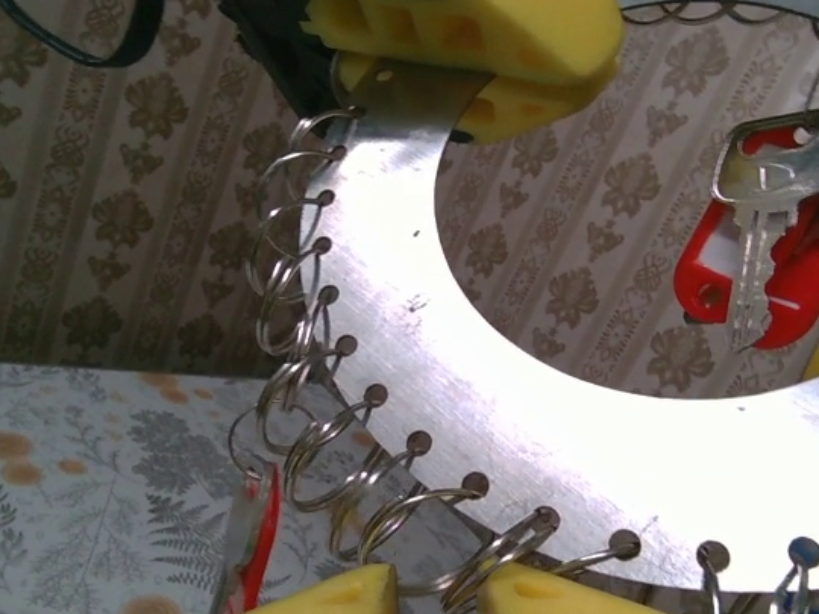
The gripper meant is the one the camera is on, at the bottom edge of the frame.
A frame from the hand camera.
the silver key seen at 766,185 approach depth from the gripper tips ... 6.2 centimeters
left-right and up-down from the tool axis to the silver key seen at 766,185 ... right 7.2 centimeters / up 5.3 centimeters
